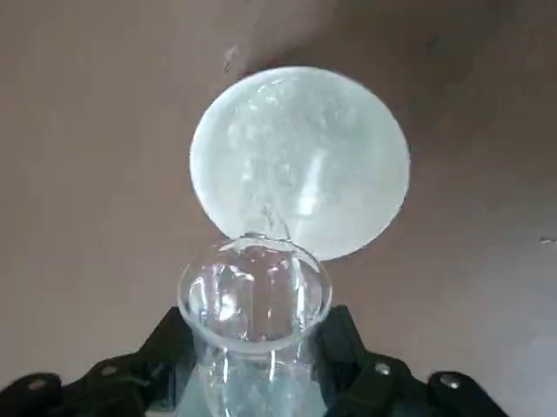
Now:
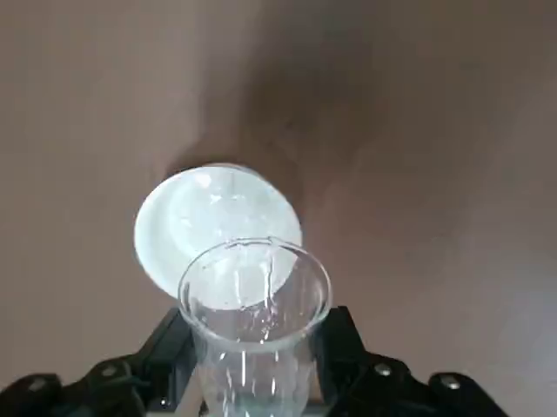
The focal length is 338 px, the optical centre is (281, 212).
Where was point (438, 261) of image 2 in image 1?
[535, 269]
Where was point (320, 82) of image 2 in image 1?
out of view
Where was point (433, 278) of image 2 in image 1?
[519, 286]
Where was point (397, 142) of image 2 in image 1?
out of view
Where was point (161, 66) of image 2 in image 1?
out of view
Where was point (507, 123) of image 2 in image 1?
out of view
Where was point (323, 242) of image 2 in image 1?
[409, 210]
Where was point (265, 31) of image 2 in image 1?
out of view
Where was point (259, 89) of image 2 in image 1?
out of view
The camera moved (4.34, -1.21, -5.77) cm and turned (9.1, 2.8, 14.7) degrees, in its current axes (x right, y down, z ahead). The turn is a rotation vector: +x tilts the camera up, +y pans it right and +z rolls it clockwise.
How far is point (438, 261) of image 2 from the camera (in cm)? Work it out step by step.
Match in image 1: (535, 269)
Lens distortion: small
Without the rotation = (535, 269) rotated by (-9.1, -2.8, -14.7) degrees = (529, 258)
Shift in x = 529 - 438 = 91 px
Pixels from centre = 529 - 281 = 248 px
Depth = (focal length * move right - pixels from centre * move ahead) / shift = (338 * 4.34 - 248 * (-5.77)) / 91 = (1466.92 - (-1430.96)) / 91 = 2897.88 / 91 = 31.8 cm
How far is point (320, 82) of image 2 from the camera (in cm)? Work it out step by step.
Match in image 1: out of view, so can't triangulate
Depth ~ 23.9 cm
